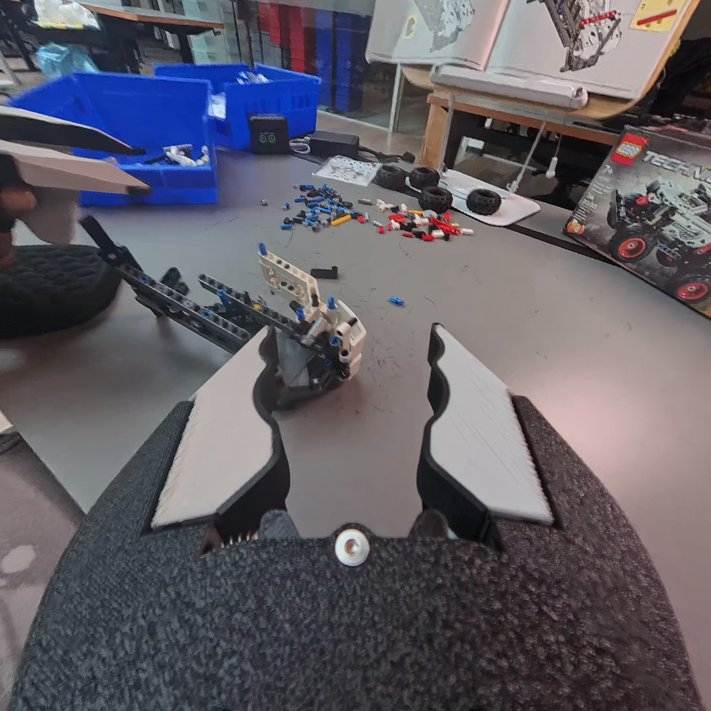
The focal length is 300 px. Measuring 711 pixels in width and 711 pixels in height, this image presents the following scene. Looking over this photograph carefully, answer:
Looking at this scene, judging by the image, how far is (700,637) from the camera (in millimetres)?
158

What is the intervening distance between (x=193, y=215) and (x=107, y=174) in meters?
0.243

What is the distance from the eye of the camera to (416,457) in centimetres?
21.2

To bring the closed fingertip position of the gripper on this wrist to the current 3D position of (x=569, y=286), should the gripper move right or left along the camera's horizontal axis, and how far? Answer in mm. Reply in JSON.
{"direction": "right", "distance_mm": 274}

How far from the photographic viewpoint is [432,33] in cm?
42.6

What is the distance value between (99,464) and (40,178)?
0.176 m

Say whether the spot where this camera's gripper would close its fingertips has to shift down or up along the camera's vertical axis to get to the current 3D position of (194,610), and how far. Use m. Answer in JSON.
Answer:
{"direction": "down", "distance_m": 0.052}

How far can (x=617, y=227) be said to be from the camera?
1.357 feet

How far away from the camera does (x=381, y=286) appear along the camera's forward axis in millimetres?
346

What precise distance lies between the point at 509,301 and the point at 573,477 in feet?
1.056

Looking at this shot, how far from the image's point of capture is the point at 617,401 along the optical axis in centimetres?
26.1

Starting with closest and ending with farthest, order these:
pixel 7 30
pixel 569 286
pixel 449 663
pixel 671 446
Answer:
pixel 449 663
pixel 671 446
pixel 569 286
pixel 7 30

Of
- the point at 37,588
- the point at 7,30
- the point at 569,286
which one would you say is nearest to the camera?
the point at 37,588

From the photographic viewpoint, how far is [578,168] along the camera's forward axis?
183.0 cm

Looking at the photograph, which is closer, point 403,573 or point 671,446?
point 403,573

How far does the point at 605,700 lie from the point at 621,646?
0.035 ft

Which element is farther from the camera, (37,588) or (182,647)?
(37,588)

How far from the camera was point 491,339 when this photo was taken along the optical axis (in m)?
0.301

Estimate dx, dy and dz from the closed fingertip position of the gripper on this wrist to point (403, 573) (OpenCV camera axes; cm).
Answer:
(0.8, 5.0, -10.4)

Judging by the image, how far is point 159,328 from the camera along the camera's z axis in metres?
0.272

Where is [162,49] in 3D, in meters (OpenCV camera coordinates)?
(-2.733, -4.317, 4.213)

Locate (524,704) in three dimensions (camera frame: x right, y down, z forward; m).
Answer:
(0.021, 0.043, 0.037)

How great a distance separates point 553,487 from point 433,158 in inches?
114.63

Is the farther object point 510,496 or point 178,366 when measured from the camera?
point 178,366

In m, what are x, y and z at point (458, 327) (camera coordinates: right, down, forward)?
(0.107, -0.029, 0.310)

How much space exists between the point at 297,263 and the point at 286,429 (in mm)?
221

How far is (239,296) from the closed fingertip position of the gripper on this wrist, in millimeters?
110
